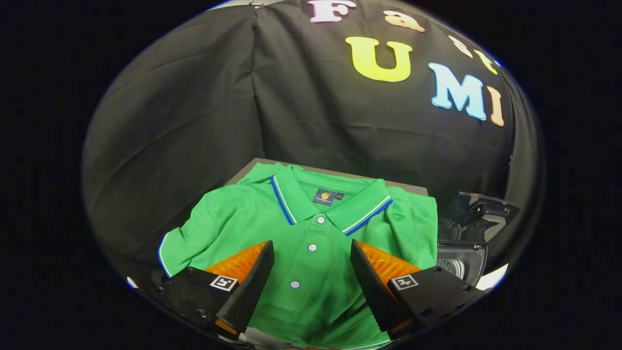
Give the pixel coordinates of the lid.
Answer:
[479,214]

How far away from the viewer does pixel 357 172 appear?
862 millimetres

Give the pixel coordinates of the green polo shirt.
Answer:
[311,243]

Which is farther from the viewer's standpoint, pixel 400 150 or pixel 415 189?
pixel 400 150

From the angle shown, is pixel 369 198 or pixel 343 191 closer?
pixel 369 198

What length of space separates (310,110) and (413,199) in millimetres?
633

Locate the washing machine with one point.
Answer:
[461,253]

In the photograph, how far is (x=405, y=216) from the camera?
19.1cm

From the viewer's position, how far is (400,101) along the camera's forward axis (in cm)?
55.9

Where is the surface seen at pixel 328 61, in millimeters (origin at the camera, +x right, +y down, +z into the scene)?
(57, -591, 502)

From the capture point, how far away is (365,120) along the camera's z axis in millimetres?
668

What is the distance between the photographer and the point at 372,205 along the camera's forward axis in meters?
0.206

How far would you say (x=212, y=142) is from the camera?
50.7cm

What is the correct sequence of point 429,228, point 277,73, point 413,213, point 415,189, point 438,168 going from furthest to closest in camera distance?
point 438,168 → point 277,73 → point 415,189 → point 413,213 → point 429,228

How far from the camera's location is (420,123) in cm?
58.5

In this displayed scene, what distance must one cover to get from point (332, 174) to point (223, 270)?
27.4cm

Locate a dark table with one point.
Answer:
[340,172]

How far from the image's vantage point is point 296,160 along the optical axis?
846 mm

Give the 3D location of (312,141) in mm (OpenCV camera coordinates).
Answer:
(-17, -212, 781)

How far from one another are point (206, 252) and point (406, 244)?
259 millimetres

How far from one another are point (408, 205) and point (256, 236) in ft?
0.749
